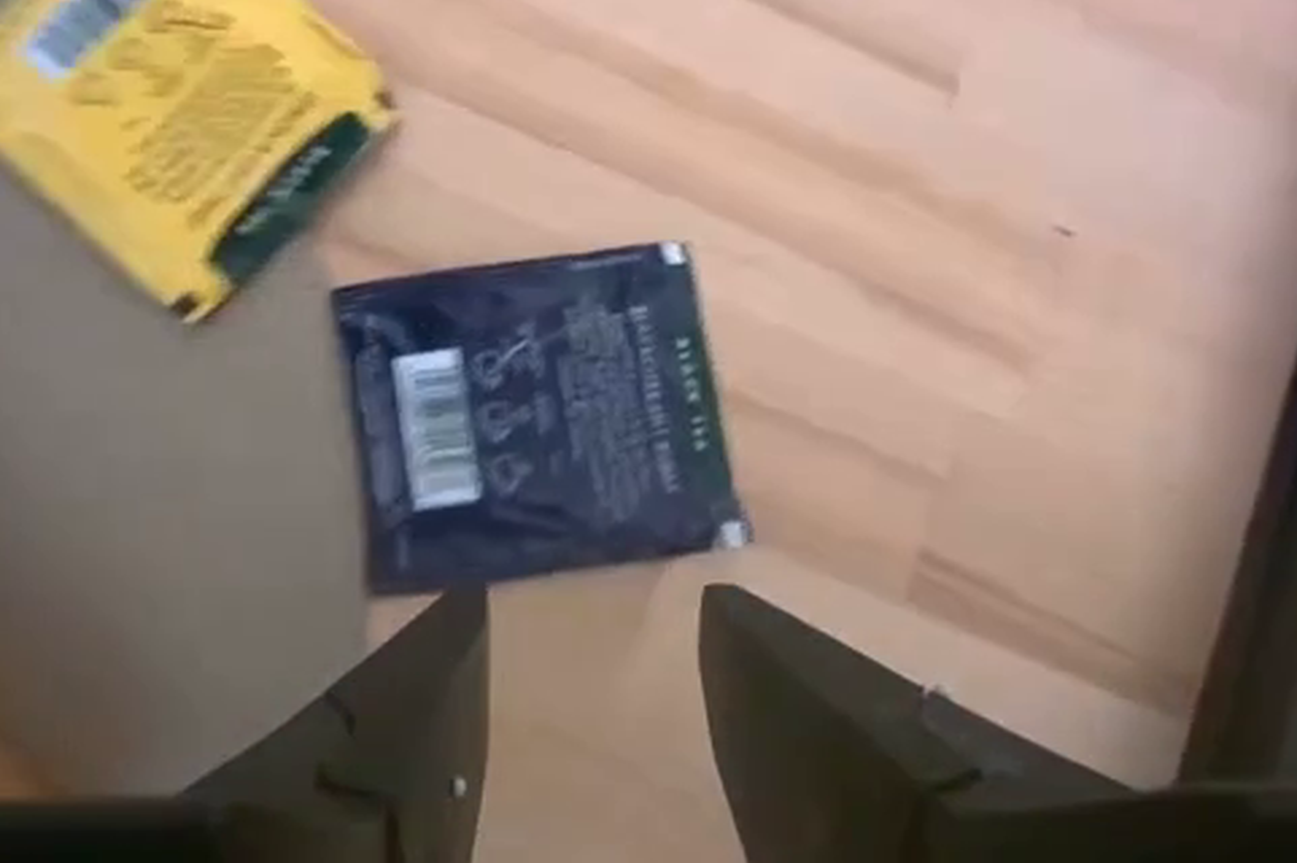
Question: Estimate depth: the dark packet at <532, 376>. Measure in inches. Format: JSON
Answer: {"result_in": 7.1}

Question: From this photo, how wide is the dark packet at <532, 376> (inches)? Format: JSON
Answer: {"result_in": 2.9}

